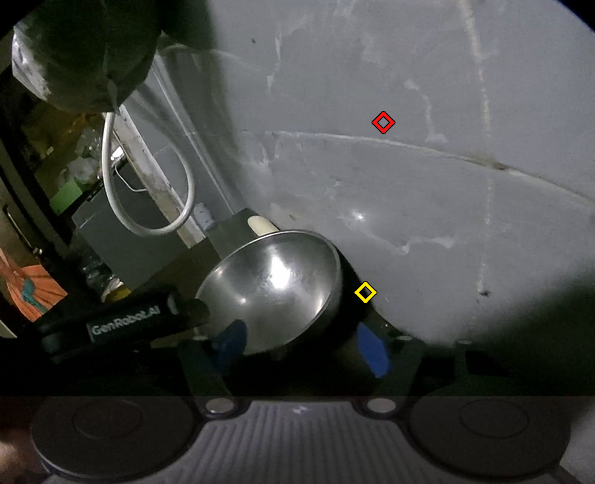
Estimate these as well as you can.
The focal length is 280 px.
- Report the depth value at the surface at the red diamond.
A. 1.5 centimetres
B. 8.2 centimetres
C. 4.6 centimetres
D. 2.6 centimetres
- B.
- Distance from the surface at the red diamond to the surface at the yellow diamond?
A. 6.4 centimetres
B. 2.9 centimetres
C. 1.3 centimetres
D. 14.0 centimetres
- D.
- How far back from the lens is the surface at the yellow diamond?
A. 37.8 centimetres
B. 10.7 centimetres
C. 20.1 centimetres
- C.
